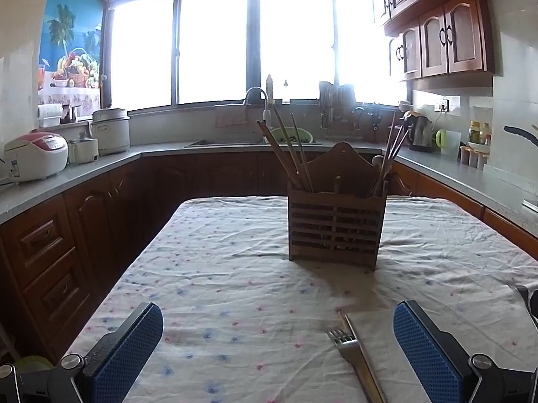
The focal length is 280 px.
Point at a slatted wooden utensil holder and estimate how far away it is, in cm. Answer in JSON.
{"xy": [330, 226], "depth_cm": 41.8}
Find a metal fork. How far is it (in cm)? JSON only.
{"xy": [348, 345], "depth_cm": 26.3}
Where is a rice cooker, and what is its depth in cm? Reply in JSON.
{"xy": [110, 123], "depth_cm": 147.4}
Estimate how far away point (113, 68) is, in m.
1.961
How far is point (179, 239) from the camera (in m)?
0.522
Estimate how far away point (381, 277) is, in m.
0.396
